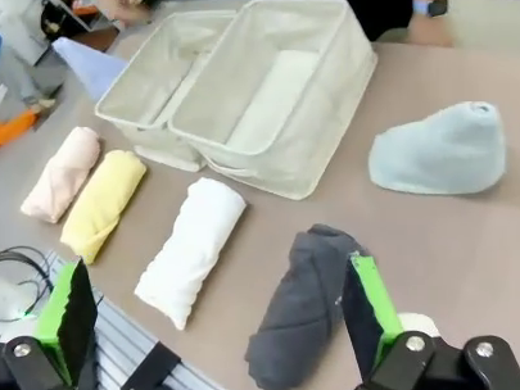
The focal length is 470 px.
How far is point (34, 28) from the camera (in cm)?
419.3
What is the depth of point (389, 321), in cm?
11.4
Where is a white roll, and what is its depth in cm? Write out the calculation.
Location: (172, 281)
Edges: (159, 309), (222, 183)
Span in pixels = sqrt((222 - 159)^2 + (309 - 183)^2) = 141 px
Real span: about 20.7 cm
Depth = focal length * real span / span in pixels = 470 * 20.7 / 141 = 69.0 cm
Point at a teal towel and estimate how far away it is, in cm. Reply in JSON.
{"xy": [448, 153], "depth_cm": 45.1}
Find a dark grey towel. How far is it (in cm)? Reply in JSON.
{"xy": [303, 317], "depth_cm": 50.4}
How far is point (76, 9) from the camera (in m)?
3.603
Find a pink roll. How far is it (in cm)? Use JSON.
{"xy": [66, 172], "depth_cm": 100.8}
